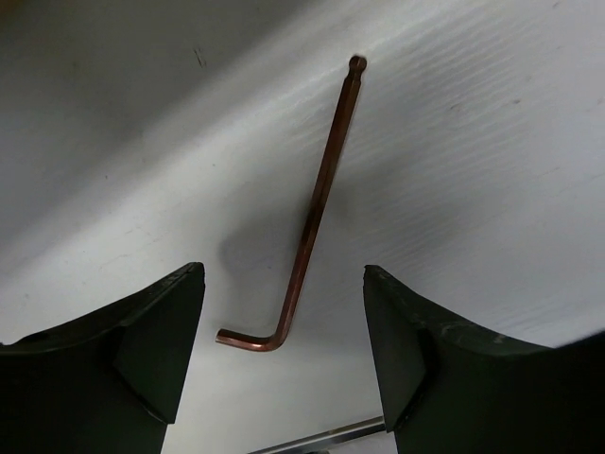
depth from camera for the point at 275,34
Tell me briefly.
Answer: The distance from the camera to the point at 275,34 is 4.9 in.
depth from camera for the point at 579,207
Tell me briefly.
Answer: The distance from the camera to the point at 579,207 is 5.6 in.
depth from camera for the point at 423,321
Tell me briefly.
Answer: The distance from the camera to the point at 423,321 is 3.4 in.
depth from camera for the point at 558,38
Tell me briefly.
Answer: The distance from the camera to the point at 558,38 is 4.6 in.
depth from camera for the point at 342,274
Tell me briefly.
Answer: The distance from the camera to the point at 342,274 is 6.6 in.
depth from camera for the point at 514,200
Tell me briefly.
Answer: The distance from the camera to the point at 514,200 is 5.6 in.
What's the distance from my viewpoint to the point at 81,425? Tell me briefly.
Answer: Relative to the camera, the point at 81,425 sits at a depth of 2.7 in.
